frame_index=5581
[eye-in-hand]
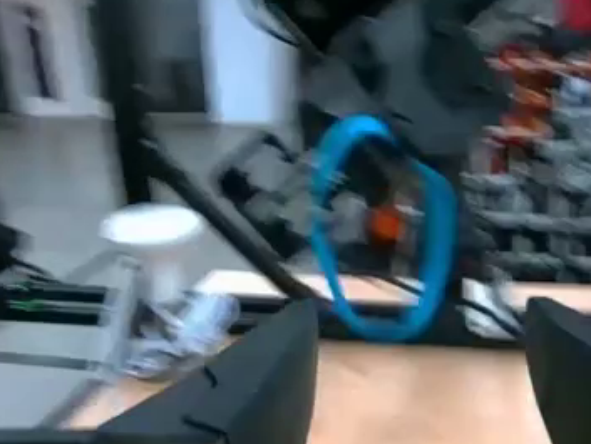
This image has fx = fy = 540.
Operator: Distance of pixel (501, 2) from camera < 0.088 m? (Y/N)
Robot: N
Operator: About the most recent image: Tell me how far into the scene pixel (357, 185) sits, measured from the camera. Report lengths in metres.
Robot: 0.227 m
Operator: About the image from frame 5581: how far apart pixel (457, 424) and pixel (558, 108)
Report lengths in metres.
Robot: 1.782 m
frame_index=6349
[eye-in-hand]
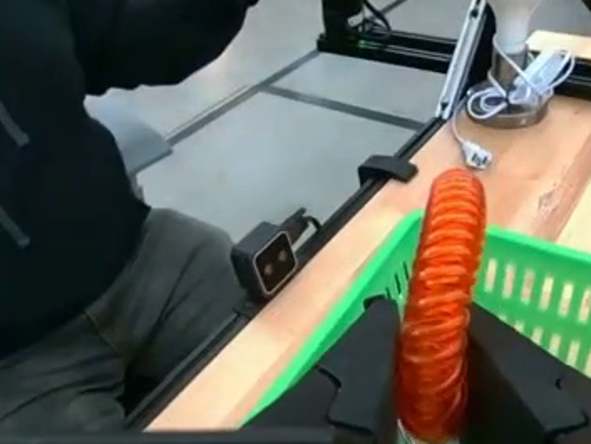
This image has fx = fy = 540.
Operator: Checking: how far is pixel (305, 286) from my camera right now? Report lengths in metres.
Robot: 0.471 m
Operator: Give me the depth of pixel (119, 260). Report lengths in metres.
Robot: 0.703 m
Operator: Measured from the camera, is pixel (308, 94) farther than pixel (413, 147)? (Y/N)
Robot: Y
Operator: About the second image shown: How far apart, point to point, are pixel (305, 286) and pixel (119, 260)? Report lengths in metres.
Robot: 0.324 m
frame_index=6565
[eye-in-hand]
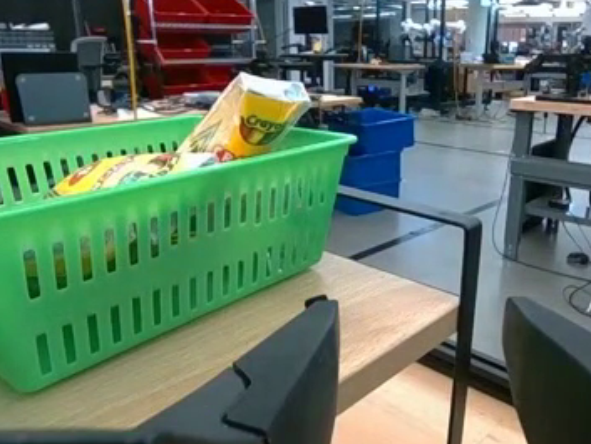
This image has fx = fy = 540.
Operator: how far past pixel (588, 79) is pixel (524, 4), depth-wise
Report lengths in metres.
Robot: 2.168 m
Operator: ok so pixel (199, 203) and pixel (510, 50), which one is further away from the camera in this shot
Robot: Pixel (510, 50)
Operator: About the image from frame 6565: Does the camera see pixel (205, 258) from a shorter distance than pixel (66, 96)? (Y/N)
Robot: Y
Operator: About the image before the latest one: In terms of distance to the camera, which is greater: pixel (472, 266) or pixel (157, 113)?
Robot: Pixel (157, 113)
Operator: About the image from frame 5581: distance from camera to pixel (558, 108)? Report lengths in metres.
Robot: 1.926 m
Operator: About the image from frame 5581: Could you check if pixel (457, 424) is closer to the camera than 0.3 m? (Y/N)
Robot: N
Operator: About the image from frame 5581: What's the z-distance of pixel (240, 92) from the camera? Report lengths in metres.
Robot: 5.452 m
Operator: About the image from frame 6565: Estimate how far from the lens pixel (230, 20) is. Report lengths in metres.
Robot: 3.738 m
